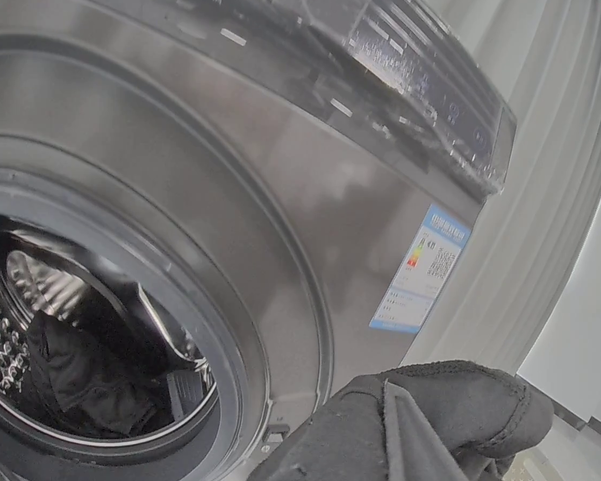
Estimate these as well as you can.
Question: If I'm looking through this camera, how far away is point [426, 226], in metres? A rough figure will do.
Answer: I'd say 0.20 metres.

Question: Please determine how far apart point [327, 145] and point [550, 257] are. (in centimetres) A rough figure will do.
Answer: About 182 centimetres, straight-line.

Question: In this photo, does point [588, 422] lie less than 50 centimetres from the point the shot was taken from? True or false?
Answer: false

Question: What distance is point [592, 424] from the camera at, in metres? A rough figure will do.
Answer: The depth is 1.07 metres.

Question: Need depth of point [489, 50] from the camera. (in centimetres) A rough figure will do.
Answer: Estimated at 63 centimetres.

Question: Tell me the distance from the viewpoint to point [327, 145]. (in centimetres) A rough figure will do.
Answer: Estimated at 16 centimetres.

